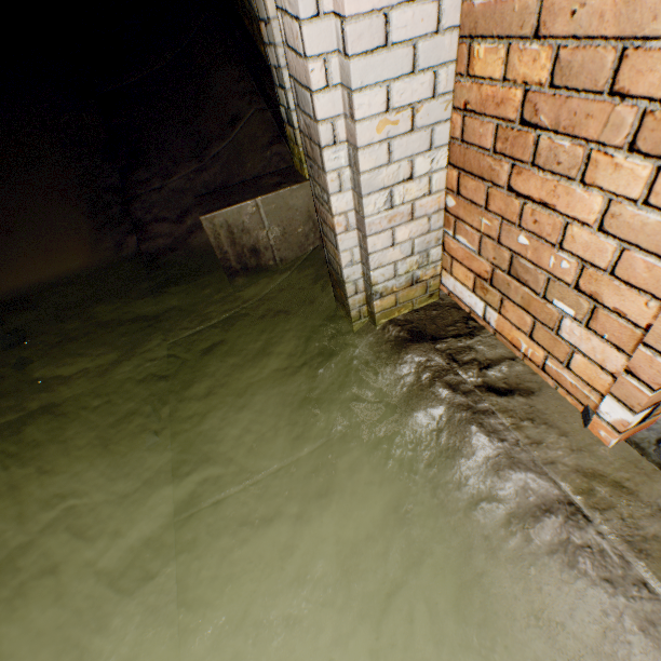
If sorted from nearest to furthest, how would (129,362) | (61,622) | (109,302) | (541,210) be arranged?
(541,210) < (61,622) < (129,362) < (109,302)

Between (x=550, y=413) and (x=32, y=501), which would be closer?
(x=550, y=413)

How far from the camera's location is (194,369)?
85.9 inches

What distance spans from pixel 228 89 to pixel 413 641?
3.80 metres

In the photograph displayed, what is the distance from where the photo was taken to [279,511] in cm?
146

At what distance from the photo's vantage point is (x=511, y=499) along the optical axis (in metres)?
1.09

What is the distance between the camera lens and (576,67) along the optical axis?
32.4 inches

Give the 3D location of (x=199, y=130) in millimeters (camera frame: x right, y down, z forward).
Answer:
(-1168, -1775, 3043)

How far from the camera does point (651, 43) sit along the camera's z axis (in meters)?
0.68

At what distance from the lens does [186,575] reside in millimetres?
1378

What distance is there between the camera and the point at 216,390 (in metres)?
2.02

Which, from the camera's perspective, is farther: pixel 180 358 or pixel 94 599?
pixel 180 358

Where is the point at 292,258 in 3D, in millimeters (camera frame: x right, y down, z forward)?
(-263, -486, 2336)

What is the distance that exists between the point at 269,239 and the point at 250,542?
5.40 ft

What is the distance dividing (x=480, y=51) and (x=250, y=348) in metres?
1.76

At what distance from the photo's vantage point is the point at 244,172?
2777 mm

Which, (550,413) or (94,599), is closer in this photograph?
(550,413)

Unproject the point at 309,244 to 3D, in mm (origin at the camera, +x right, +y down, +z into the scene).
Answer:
(-145, -576, 2318)

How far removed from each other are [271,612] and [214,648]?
221mm

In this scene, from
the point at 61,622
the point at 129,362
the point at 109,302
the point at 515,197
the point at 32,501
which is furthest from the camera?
the point at 109,302

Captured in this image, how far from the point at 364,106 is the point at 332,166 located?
224 mm

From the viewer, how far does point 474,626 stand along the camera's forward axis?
3.31 feet

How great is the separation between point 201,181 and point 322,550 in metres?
2.81
